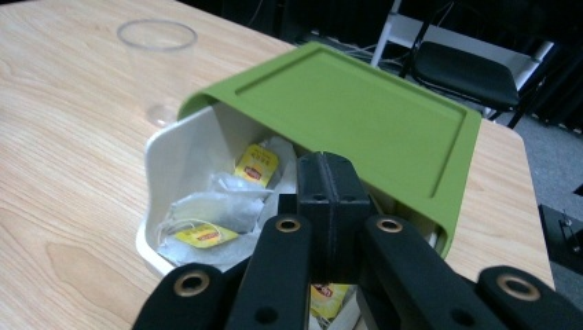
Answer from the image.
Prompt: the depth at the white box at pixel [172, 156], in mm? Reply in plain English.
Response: The camera is separated from the white box at pixel [172, 156] by 159 mm.

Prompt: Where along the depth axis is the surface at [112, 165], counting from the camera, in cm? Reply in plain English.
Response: The depth of the surface at [112, 165] is 27.7 cm.

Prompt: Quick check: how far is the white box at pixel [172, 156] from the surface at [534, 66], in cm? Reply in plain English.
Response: As the crow flies, the white box at pixel [172, 156] to the surface at [534, 66] is 178.4 cm.

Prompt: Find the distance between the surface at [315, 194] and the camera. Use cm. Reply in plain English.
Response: From the lens, the surface at [315, 194] is about 8.5 cm away.

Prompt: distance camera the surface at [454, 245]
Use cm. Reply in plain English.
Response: From the lens, the surface at [454, 245] is about 27.3 cm away.

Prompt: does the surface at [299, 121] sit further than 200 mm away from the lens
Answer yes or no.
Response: No.

